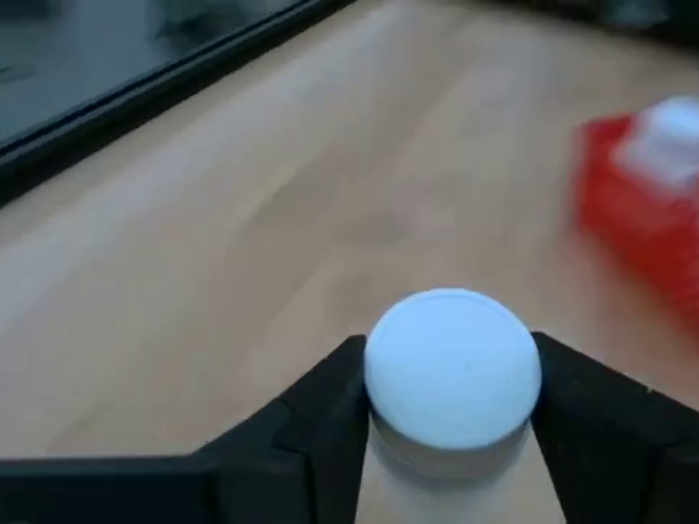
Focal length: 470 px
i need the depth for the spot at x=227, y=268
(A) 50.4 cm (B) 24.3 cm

(B)

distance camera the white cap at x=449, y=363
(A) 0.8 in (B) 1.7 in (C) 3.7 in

(C)

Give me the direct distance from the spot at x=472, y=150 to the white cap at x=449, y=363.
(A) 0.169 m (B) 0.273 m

(B)

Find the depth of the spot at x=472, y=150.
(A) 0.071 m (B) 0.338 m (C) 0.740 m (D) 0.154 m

(B)

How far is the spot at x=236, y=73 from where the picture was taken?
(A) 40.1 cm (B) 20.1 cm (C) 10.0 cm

(A)

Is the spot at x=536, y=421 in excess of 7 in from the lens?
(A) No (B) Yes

(A)

